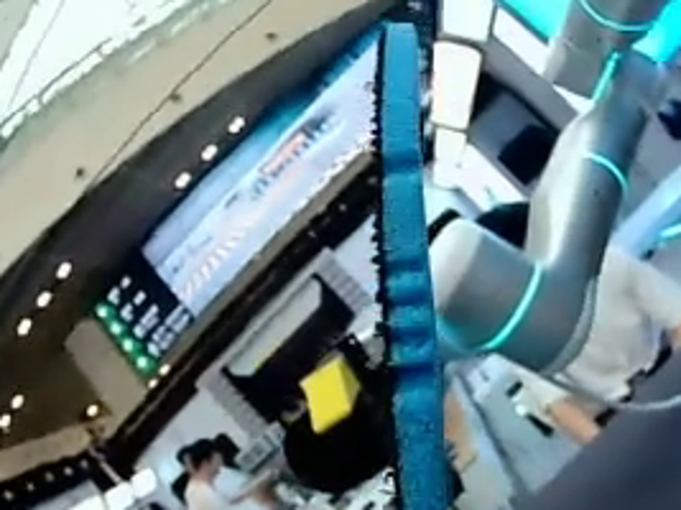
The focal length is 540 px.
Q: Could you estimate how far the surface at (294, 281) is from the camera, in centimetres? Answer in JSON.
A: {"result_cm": 745.0}
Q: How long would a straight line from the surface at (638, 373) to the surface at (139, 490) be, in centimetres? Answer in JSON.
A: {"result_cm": 755.6}
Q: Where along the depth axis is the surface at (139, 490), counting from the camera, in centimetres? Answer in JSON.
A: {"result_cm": 703.1}
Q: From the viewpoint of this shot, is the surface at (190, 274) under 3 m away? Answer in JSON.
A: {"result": false}
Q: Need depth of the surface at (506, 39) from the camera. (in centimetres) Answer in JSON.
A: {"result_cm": 473.9}
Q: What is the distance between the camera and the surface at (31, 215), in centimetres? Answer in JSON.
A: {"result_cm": 538.4}
